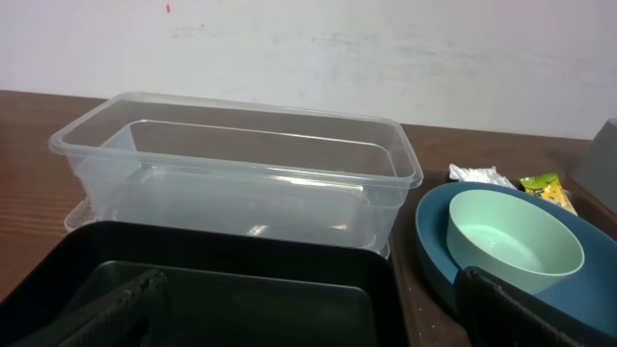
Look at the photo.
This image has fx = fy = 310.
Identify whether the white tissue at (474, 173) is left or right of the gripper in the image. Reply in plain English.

To reach the white tissue at (474, 173), the hand has to go right.

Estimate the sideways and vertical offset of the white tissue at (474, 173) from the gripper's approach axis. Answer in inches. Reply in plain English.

Aligning the claw with the white tissue at (474, 173) in the gripper frame takes 8.9 in right and 4.5 in down.

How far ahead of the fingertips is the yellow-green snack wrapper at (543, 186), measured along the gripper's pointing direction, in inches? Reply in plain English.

Measured along the approach axis, the fingertips are short of the yellow-green snack wrapper at (543, 186) by 11.7 in.

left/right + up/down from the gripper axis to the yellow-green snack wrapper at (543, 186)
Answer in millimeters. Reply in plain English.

The in-plane displacement from the gripper axis to the yellow-green snack wrapper at (543, 186) amounts to 311 mm right and 126 mm down.

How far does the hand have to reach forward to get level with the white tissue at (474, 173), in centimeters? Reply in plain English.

The fingertips would draw even with the white tissue at (474, 173) after a forward move of 31.6 cm.

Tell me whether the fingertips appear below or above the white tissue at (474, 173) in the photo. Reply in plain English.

The fingertips appear below the white tissue at (474, 173) in the photo.

